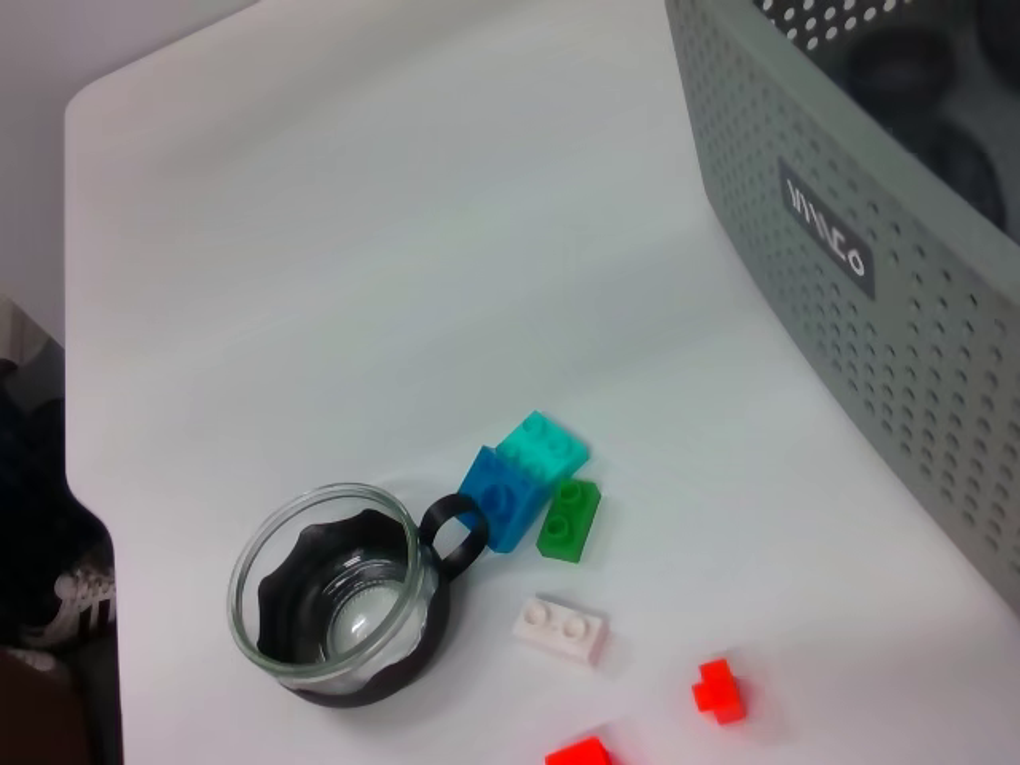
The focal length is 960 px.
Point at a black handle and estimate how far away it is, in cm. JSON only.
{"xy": [455, 506], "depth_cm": 36.2}
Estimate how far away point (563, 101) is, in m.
0.55
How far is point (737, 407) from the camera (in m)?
0.39
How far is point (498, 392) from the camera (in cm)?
43.5
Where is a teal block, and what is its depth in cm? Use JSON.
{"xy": [539, 447], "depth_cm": 39.9}
